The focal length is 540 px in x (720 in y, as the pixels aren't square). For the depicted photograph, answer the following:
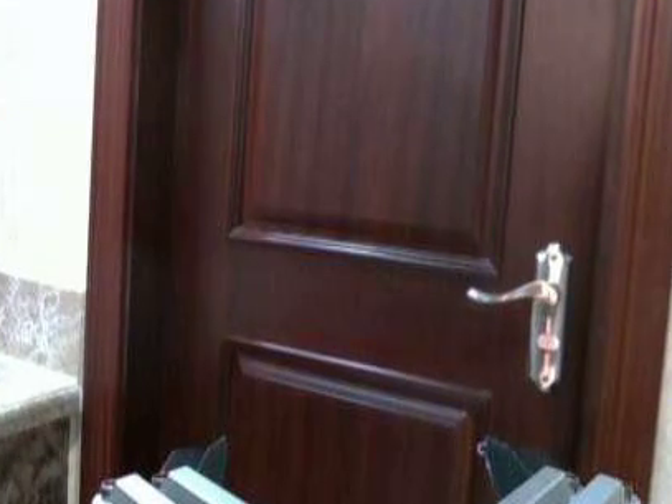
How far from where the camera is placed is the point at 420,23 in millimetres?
820

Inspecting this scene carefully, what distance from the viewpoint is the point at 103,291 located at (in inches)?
34.88

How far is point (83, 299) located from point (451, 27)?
678mm

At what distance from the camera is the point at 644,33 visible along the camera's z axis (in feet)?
2.010

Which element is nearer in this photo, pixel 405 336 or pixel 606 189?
pixel 606 189

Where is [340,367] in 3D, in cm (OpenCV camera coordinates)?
(0.7, 13.9, 86.7)

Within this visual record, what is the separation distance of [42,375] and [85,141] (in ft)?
1.010

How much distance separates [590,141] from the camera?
2.397ft

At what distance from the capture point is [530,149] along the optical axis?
76.0 cm

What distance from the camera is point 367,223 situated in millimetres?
850

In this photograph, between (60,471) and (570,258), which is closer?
(570,258)

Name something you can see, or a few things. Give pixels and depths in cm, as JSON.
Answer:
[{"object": "metal handle", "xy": [530, 294], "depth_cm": 72.0}]

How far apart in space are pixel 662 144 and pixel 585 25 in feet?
0.634

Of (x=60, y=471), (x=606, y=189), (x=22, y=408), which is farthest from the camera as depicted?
(x=60, y=471)

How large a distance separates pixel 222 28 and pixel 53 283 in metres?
0.442

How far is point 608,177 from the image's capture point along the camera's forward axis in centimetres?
66.0

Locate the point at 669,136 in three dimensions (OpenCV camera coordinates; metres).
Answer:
(0.364, -0.095, 0.597)

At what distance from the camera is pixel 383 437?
84.1 centimetres
